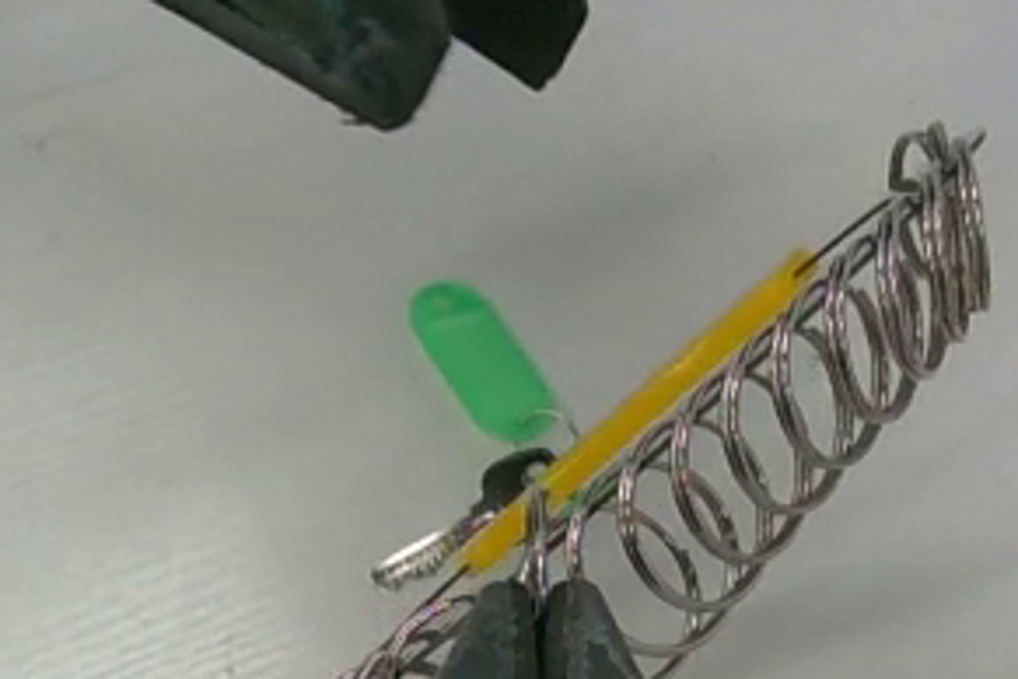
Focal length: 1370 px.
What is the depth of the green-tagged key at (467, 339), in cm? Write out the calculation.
Physical size ≈ 4.8 cm
Edge pixels: (430, 283), (533, 438)
Apparent size = √((533 - 430)² + (438 - 283)²) = 186 px
Depth = focal length × physical size / apparent size = 1370 × 4.8 / 186 = 35.4 cm
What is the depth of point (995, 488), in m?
0.333
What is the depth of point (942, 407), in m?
0.340
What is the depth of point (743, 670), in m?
0.314
